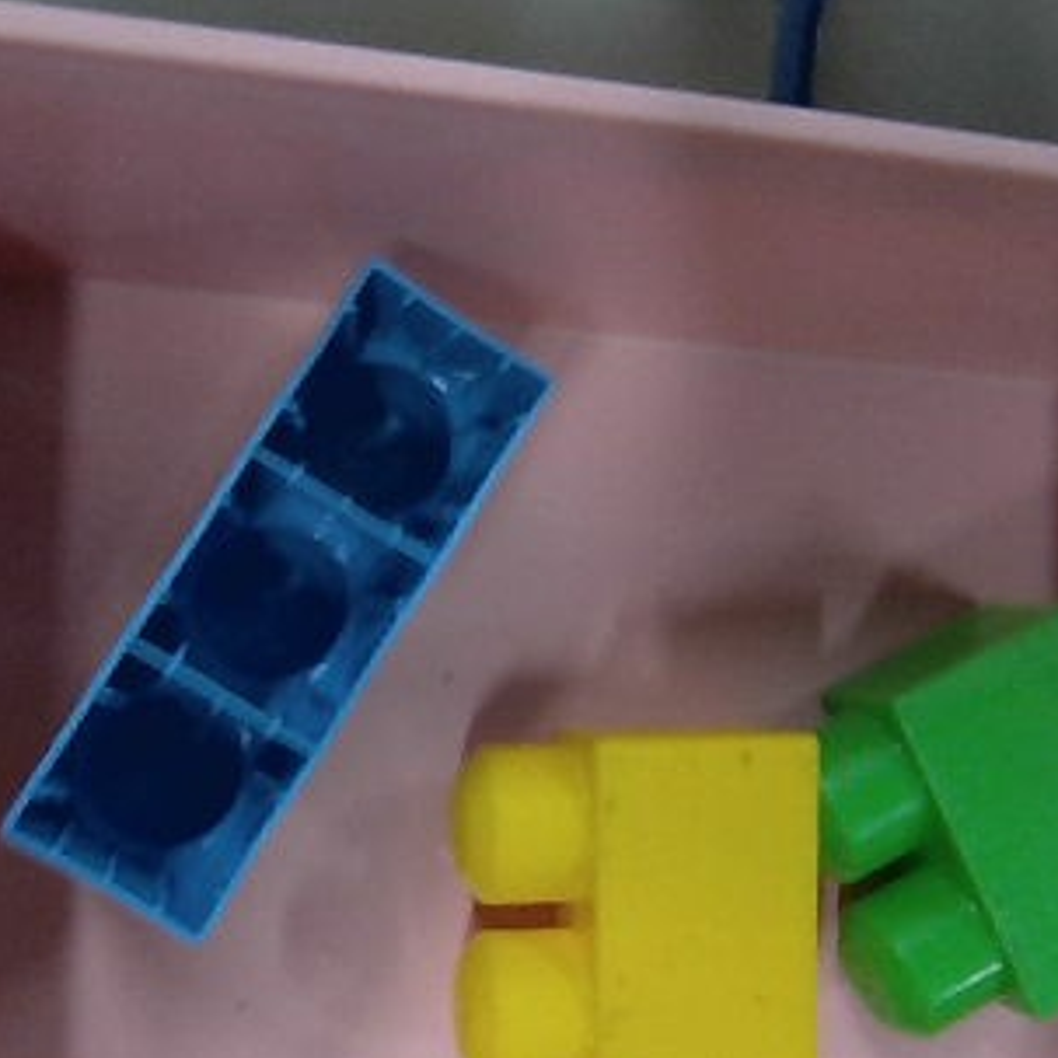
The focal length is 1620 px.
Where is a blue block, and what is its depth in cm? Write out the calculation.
Position in the image: (361, 483)
Opposite edges: (99, 886), (461, 322)
Size in the image = sqrt((461 - 99)**2 + (886 - 322)**2) = 670 px
Physical size ~ 10.9 cm
Depth = focal length * physical size / size in the image = 1620 * 10.9 / 670 = 26.4 cm
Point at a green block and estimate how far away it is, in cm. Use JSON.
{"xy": [1007, 850], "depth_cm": 29.8}
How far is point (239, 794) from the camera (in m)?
0.262
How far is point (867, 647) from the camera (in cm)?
32.8
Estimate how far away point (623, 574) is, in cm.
31.8
